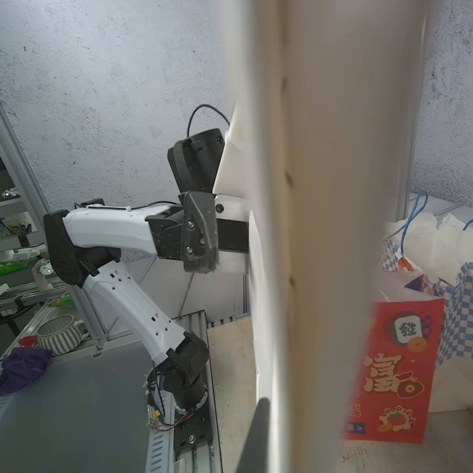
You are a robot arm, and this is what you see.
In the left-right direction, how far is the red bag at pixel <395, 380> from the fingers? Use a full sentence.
I need to move sideways to line up with the red bag at pixel <395, 380>, and the move is 7.1 in right.

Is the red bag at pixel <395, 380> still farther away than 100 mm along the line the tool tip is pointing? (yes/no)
Yes.

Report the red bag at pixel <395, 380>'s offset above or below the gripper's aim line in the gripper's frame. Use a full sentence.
The TCP, moving up or down in the gripper frame to center on the red bag at pixel <395, 380>, needs to go 10.2 in down.

